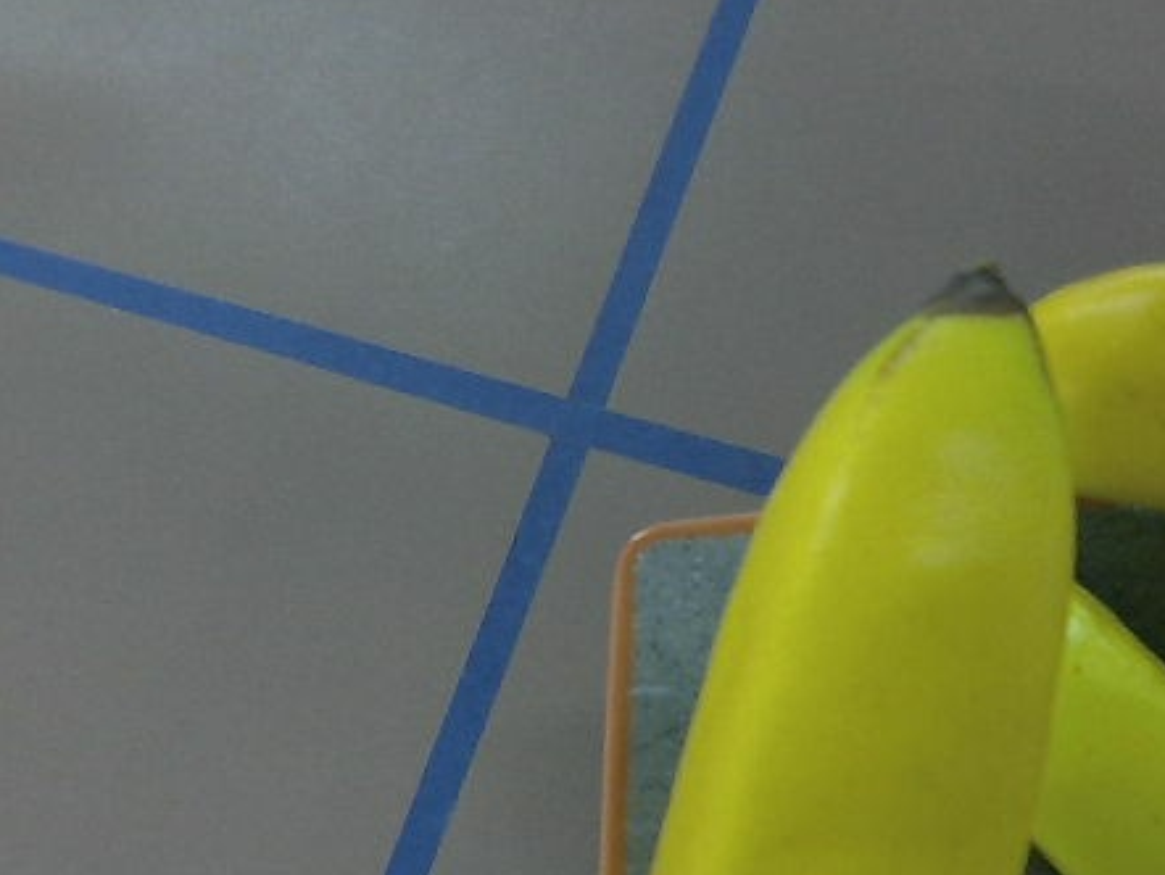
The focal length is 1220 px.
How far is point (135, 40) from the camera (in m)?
0.36
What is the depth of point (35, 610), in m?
0.32
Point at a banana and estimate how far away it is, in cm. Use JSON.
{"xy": [842, 847], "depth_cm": 10.2}
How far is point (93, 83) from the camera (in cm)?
36.0
